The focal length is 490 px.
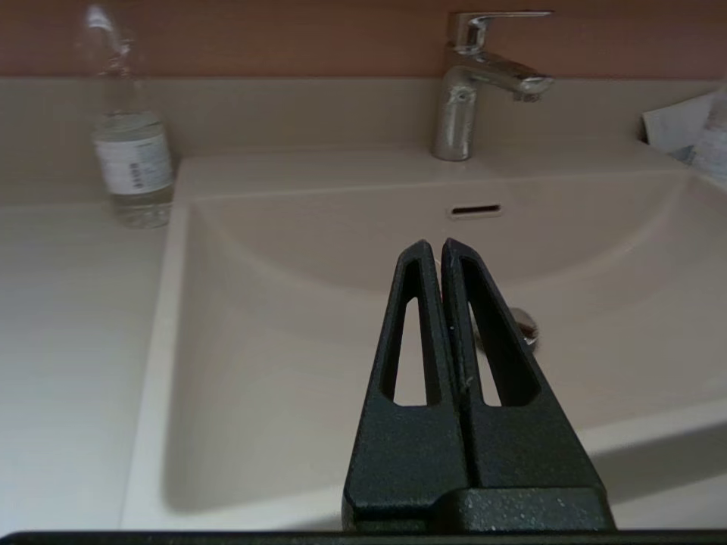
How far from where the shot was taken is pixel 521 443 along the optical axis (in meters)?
0.074

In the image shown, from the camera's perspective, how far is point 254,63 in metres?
0.545

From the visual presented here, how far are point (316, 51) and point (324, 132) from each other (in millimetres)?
88

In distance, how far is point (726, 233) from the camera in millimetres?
522

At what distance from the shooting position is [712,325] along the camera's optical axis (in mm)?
473

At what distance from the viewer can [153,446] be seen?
9.42 inches

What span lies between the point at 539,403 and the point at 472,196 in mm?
484

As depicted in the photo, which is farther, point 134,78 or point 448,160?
point 448,160

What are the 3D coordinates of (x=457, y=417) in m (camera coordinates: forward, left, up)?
(0.080, -0.016, -0.024)

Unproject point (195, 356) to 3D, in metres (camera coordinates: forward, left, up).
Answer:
(0.322, 0.108, -0.055)

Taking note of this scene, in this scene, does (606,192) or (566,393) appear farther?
(606,192)

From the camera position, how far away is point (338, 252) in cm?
52.6

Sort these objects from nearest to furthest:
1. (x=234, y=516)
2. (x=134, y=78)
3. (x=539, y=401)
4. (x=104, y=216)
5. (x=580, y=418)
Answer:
(x=539, y=401) → (x=234, y=516) → (x=580, y=418) → (x=134, y=78) → (x=104, y=216)

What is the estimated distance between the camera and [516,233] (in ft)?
1.857

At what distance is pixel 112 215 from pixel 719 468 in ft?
1.916

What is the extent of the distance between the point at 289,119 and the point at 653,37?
0.484m

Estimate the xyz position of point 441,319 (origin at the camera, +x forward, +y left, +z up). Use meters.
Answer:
(0.103, -0.017, -0.010)

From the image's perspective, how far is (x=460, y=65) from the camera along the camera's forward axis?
51.5cm

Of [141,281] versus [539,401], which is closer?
[539,401]

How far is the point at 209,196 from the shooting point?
48.1cm

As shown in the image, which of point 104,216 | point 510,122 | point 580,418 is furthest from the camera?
point 510,122

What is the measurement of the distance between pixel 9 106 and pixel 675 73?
0.802 m

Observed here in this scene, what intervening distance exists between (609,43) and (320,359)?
1.777 ft
